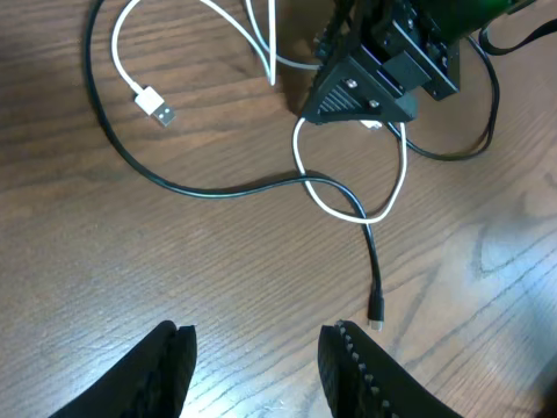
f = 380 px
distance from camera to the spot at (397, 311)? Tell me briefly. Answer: I'd say 323mm.
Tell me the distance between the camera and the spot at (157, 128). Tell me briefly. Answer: The depth is 248mm.
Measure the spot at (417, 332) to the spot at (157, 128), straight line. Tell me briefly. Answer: 270mm or so.
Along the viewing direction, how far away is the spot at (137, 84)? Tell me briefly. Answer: The spot at (137, 84) sits about 246mm away.
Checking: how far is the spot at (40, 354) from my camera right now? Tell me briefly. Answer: Roughly 201mm from the viewpoint.
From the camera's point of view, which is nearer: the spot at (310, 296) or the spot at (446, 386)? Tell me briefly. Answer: The spot at (310, 296) is the nearer one.
